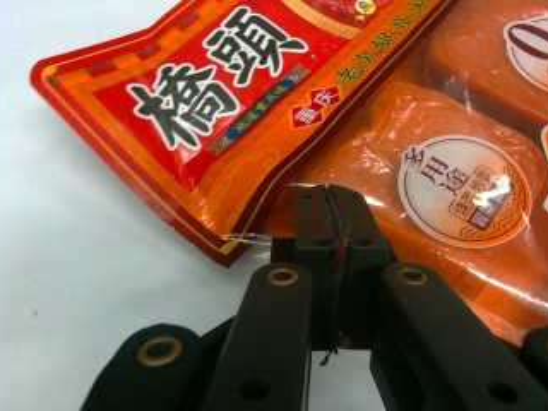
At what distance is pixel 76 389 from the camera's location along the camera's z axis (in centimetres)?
10.3

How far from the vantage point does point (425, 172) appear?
10.4 cm

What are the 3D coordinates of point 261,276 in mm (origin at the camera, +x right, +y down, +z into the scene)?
(-2, 13, 71)

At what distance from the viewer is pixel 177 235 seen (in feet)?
0.396

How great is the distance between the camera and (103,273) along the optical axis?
0.117 m

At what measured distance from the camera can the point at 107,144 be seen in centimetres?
12.0

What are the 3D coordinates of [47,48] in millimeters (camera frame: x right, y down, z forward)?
(-96, -66, 160)

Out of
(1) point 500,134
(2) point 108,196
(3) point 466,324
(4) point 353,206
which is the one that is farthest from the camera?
(2) point 108,196

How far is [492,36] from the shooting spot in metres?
0.126

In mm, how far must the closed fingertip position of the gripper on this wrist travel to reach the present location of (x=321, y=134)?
31

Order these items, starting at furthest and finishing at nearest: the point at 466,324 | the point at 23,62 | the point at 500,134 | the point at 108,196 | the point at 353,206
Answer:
the point at 23,62, the point at 108,196, the point at 500,134, the point at 353,206, the point at 466,324

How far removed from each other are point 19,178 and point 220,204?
7.5cm

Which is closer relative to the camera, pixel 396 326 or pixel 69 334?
pixel 396 326

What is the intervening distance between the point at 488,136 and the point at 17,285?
0.492ft

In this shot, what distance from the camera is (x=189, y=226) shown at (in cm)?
11.2

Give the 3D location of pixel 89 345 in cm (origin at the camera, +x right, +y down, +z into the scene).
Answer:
(-5.3, 4.0, 10.8)

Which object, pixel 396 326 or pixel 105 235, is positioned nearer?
pixel 396 326

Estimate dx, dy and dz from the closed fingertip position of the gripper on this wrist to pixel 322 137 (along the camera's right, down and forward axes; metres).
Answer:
(0.001, -0.029, 0.005)

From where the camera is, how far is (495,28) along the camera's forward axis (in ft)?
0.418

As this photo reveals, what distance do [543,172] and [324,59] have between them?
0.081m

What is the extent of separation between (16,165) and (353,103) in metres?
0.120

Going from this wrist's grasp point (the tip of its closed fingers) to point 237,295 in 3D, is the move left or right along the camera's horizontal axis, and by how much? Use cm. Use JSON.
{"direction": "left", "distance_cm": 2.6}

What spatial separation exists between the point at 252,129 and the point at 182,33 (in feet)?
0.177

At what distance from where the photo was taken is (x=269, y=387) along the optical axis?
0.047 m

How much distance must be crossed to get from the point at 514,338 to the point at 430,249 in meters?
0.027

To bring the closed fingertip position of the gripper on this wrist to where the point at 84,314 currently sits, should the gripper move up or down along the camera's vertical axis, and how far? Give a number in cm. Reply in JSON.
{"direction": "down", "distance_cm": 2.5}
